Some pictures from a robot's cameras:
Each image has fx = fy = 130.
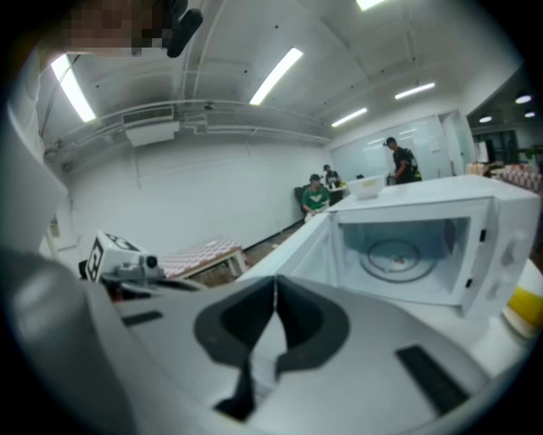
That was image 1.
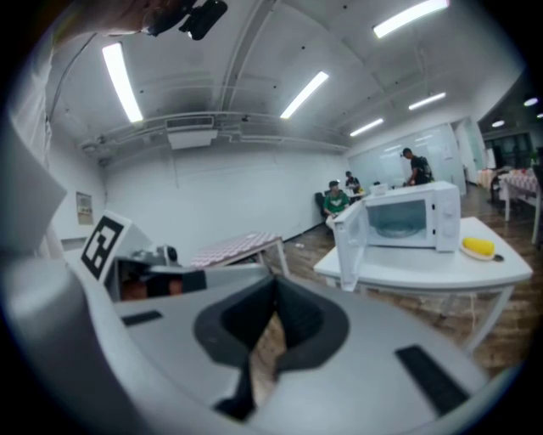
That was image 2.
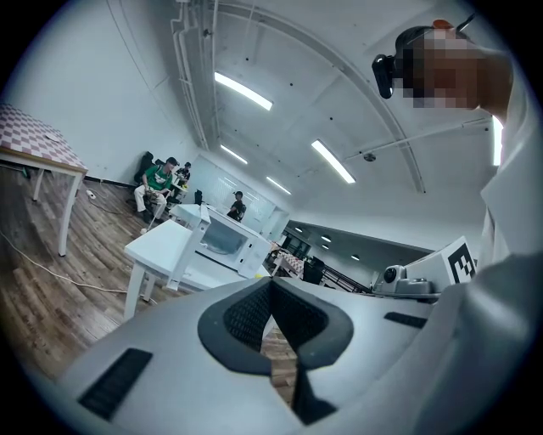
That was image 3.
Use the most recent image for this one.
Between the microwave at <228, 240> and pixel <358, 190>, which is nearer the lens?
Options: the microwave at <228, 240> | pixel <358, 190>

the microwave at <228, 240>

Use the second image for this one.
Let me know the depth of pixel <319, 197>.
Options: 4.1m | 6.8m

4.1m

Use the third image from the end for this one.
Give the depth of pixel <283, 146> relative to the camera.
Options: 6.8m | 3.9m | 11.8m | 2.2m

3.9m

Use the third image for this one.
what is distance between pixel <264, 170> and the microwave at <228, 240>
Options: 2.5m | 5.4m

5.4m

